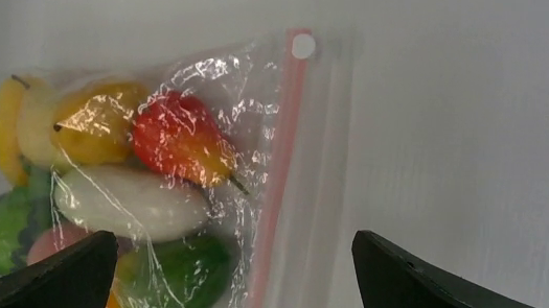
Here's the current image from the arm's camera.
Input: How distant is the food at x=137, y=205 from the gripper fingertips? Tell me briefly.
Output: 15.9 centimeters, roughly.
Input: Is the bag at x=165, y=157 on the gripper's line, within 5.1 centimeters? Return a boolean.
Output: False
Input: What's the approach-axis offset to the bag from the fingertips? Tell me briefly.
Output: About 12.4 centimeters along the axis.
